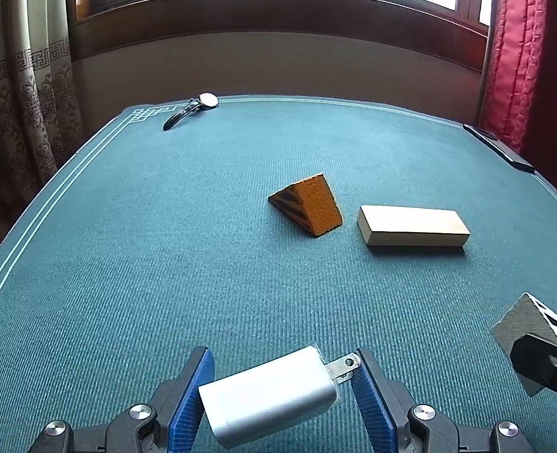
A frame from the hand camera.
> how far between the spot at pixel (x=521, y=137) and the spot at pixel (x=384, y=451)
Measure in cm.
67.7 centimeters
> how far between the spot at pixel (x=249, y=197) and the spot at pixel (x=107, y=370)
Measure in cm.
17.0 centimeters
> how far between the spot at pixel (x=260, y=15) and the spot at pixel (x=263, y=92)
Measure in cm.
19.2 centimeters
> the depth at the spot at pixel (x=249, y=197) in cm?
25.1 centimeters
> Let me know the depth of the spot at pixel (x=384, y=451). Measure in cm.
6.4 centimeters
> Which is nearer to us in this shot, the spot at pixel (x=107, y=370) or the spot at pixel (x=23, y=291)?
the spot at pixel (x=107, y=370)
> What distance is the spot at pixel (x=260, y=15) from the camera at in cm?
56.4 centimeters
